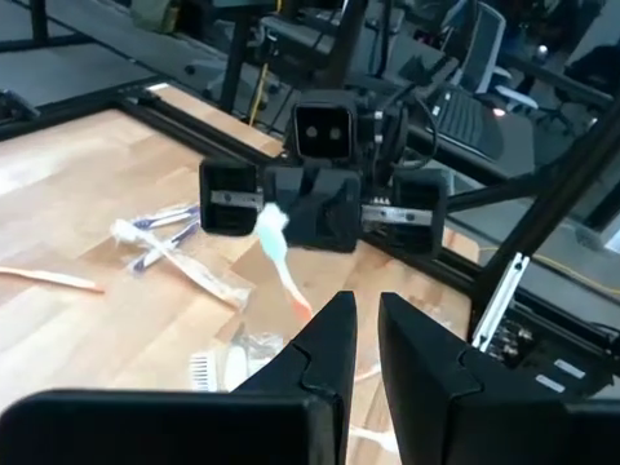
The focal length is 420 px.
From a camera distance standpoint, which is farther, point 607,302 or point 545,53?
point 545,53

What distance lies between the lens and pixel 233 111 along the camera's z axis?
2696 millimetres

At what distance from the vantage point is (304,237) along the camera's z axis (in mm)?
273

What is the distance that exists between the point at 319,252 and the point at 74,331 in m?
0.343

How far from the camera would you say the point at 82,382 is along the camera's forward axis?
39.3cm

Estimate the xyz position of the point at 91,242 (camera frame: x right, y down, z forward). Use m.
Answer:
(-0.271, 0.012, 0.525)

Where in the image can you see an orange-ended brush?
(279,258)

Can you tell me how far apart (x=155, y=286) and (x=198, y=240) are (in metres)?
0.101

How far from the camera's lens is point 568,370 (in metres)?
0.652

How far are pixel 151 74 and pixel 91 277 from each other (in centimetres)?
296.7

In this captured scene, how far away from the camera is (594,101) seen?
9.941 ft

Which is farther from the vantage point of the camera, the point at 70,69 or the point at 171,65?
the point at 171,65

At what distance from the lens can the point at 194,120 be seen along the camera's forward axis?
31.82 inches

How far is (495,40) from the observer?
2.269 m

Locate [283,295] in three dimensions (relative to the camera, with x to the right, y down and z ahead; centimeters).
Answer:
(-3.5, 8.3, 55.7)

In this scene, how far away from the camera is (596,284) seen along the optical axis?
2.636 metres

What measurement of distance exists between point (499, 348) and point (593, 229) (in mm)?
3152

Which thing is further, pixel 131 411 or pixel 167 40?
pixel 167 40
